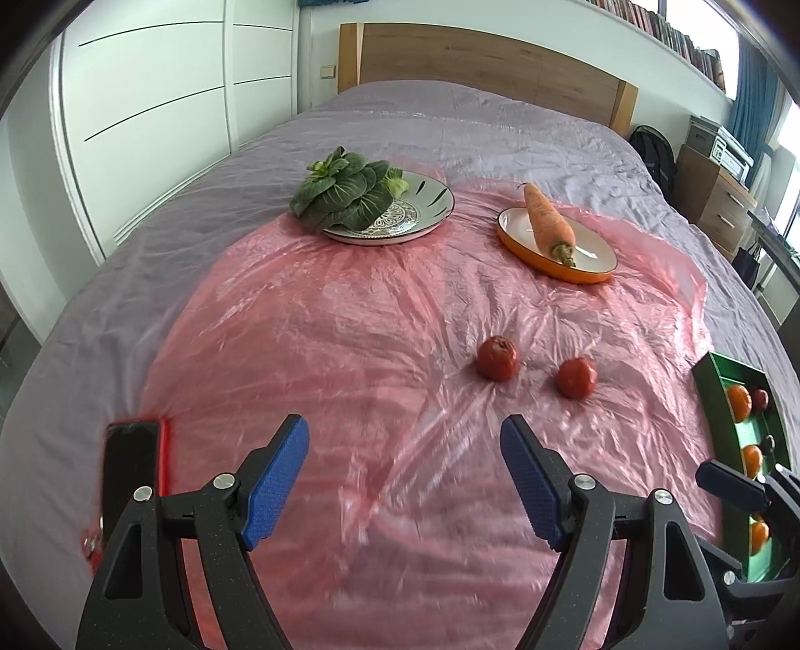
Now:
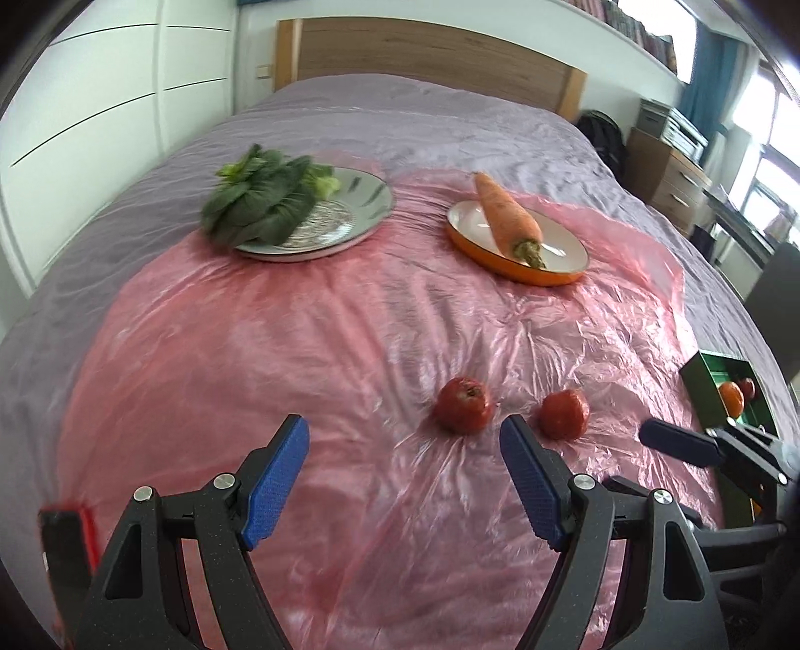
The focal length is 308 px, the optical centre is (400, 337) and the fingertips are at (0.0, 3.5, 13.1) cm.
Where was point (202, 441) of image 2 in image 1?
[294, 362]
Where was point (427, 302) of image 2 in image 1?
[477, 284]
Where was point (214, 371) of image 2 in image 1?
[308, 315]
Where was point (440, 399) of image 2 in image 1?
[480, 352]
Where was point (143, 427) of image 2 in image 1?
[243, 351]
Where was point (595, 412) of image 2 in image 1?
[604, 382]
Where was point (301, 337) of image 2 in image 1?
[378, 297]
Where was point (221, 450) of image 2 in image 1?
[310, 369]
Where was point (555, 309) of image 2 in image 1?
[580, 300]
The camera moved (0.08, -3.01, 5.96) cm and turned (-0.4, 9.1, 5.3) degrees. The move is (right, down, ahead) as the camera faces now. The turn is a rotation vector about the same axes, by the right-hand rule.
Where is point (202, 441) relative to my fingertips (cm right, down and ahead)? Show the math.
Same point in image 1: (294, 362)
Lens distortion: too large to triangulate
Estimated depth: about 12.8 cm
Right of the camera: about -10.2 cm
Down from the camera: about 5.4 cm
From the fingertips = (right, down, depth) - fingertips = (-10.2, 5.4, 12.8) - (0.0, 3.5, 13.1) = (-10.2, 1.9, -0.3) cm
Between the fingers? no
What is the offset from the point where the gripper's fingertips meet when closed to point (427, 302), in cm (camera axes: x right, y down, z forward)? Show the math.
Same point in image 1: (477, 284)
Lens distortion: too large to triangulate
Estimated depth: about 22.7 cm
Right of the camera = (x - centre x) * depth / focal length = (427 - 400) * 22.7 / 308 = 2.0 cm
Down from the camera = (y - centre y) * depth / focal length = (302 - 337) * 22.7 / 308 = -2.6 cm
From the fingertips = (right, down, depth) - fingertips = (2.0, -2.6, 22.7) - (0.0, 3.5, 13.1) = (2.0, -6.1, 9.6) cm
Between the fingers? no
